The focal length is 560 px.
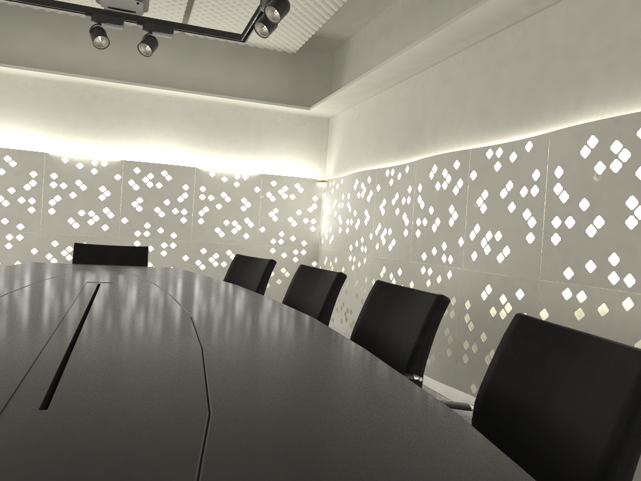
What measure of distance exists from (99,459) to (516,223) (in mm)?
2364

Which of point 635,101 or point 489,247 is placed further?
point 489,247

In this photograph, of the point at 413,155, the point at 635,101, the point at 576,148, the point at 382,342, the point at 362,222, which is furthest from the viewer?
the point at 362,222

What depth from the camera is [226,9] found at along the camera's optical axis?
4.06 metres

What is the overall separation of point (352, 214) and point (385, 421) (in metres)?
3.83

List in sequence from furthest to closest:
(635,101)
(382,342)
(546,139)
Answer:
(546,139), (635,101), (382,342)

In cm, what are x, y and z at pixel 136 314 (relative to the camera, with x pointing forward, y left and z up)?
(145, 48, -19)

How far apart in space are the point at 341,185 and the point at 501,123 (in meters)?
2.11

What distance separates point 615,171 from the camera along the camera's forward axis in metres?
2.18

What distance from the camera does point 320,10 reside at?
3985 millimetres

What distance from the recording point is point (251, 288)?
2.82 metres

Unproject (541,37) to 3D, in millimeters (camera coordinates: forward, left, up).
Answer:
(2624, -1046, 960)

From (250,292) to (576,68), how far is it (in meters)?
1.70

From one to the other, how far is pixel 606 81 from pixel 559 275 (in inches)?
32.0

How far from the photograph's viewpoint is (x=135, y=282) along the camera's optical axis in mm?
2212

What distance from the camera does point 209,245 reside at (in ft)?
16.1

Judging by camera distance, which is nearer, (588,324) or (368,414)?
(368,414)

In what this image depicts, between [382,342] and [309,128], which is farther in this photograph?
[309,128]

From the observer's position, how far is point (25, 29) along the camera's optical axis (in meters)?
4.52

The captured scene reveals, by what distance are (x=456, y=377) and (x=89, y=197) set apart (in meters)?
3.27

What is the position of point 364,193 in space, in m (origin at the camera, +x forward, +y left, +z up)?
(4.31, -0.34, 0.36)

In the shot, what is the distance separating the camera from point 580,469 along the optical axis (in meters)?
0.84

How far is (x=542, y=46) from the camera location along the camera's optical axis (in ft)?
8.59
